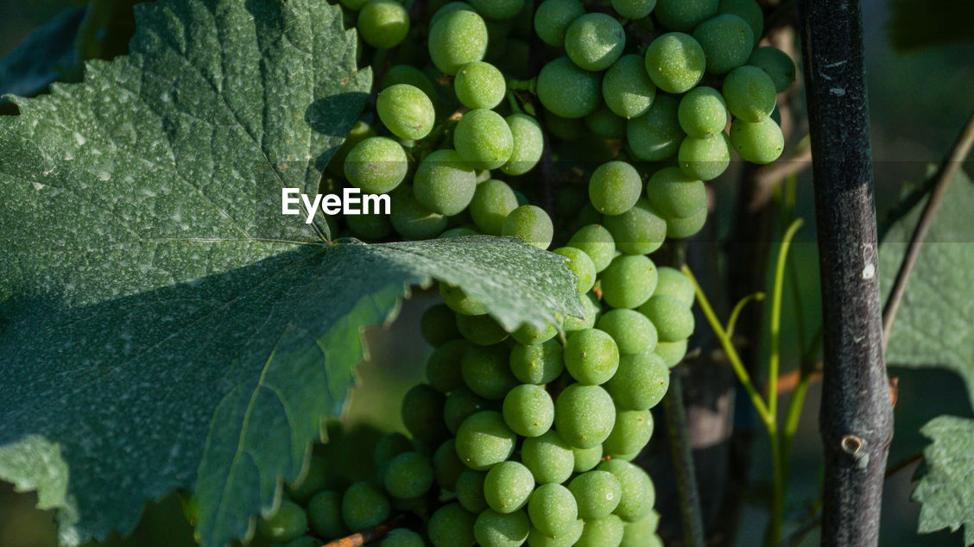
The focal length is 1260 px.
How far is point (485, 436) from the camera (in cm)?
24.8
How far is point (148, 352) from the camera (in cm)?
23.6
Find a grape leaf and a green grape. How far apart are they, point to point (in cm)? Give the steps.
Grape leaf: at (177, 269), depth ≈ 24.9 cm
Green grape: at (637, 229), depth ≈ 25.5 cm
Gap in the image plane ≈ 9.2 cm
Depth gap = 25.5 − 24.9 = 0.6 cm
Total distance = √(gap in the image plane² + depth gap²) = √(9.2² + 0.6²) = 9.2 cm
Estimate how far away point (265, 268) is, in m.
0.250
